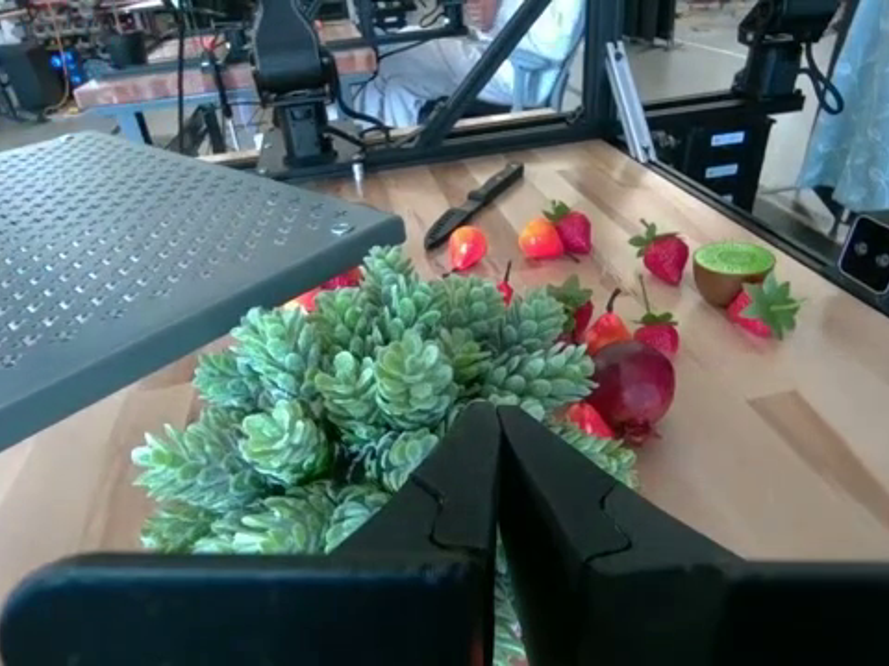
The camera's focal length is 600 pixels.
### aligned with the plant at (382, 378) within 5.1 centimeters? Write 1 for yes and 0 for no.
1

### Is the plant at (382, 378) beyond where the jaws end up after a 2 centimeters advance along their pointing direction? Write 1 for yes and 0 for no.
1

